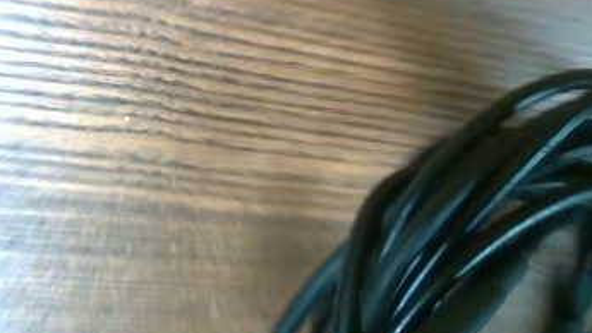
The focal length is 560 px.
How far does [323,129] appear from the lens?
0.125 metres

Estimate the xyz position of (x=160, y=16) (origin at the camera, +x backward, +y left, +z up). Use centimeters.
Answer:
(-11.4, 2.6, 2.9)

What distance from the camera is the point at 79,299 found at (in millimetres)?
132

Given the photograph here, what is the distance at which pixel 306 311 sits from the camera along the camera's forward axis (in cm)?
13.5

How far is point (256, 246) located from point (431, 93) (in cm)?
5.4

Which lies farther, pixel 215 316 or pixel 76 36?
pixel 215 316

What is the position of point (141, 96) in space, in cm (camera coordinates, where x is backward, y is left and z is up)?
(-11.8, 3.1, 1.4)

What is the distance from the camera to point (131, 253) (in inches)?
5.10

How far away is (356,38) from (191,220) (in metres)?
0.054

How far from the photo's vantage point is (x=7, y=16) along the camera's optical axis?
4.37 inches

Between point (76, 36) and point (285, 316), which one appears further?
point (285, 316)

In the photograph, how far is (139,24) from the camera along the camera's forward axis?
0.114 m

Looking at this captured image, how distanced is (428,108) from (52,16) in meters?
0.079

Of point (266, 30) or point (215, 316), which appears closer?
point (266, 30)

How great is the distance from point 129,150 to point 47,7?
0.031 m

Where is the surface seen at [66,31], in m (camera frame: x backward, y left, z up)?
(-0.113, 0.044, 0.026)

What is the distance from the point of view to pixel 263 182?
0.128 metres

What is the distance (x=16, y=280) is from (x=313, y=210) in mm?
68

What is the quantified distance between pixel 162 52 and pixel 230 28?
0.014 meters

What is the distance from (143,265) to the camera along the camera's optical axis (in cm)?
13.1

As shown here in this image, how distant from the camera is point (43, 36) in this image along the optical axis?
113 mm
